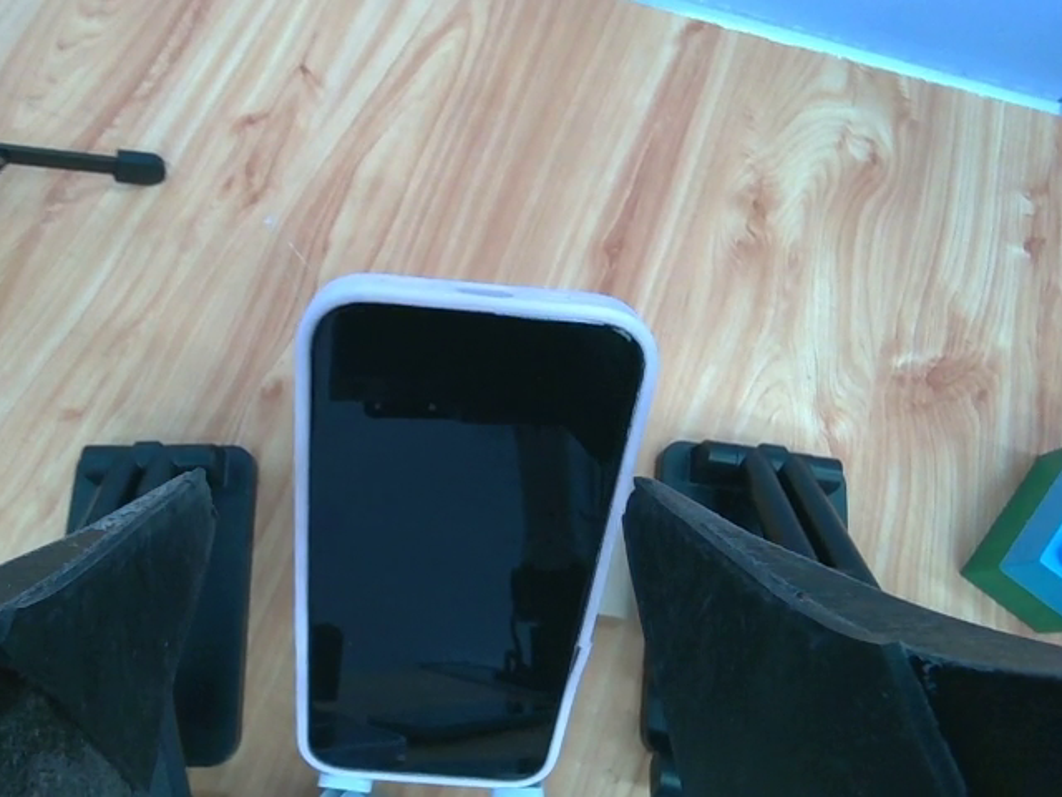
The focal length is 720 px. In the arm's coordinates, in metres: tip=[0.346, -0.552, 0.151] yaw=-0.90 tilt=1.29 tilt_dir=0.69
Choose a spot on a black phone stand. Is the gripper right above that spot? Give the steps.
Black phone stand: at (120, 472)
Going straight down, the gripper lands at: (420, 505)
Offset right in the picture ≈ -0.111 m
Offset up in the picture ≈ 0.033 m
Picture right, in the arm's axes = (cos(yaw), sin(yaw)) = (cos(-0.90), sin(-0.90)) = (0.622, -0.783)
Picture up, in the arm's axes = (-sin(yaw), cos(yaw)) = (0.783, 0.622)
Move = offset right × picture right + offset up × picture up = -0.111 × (0.622, -0.783) + 0.033 × (0.783, 0.622) = (-0.043, 0.107) m
Goal = tip + move = (0.346, -0.552) + (-0.043, 0.107) = (0.303, -0.445) m
Length of the move = √((-0.043)² + 0.107²) = 0.115 m
Lined up (within 0.02 m)? 0.115 ≥ 0.02, so no
